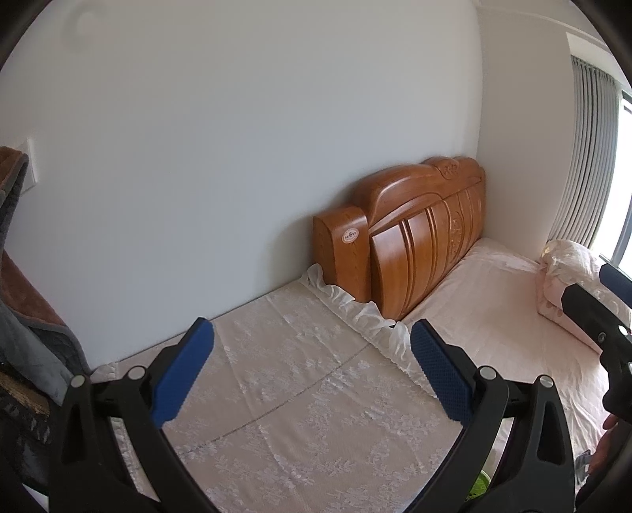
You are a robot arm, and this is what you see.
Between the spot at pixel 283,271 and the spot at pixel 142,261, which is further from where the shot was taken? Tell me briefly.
My answer is the spot at pixel 283,271.
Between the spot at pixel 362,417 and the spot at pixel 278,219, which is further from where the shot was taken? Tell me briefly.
My answer is the spot at pixel 278,219.
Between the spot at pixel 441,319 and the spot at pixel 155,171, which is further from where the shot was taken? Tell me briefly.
My answer is the spot at pixel 441,319.
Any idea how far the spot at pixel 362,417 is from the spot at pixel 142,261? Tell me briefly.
About 530 mm apart.
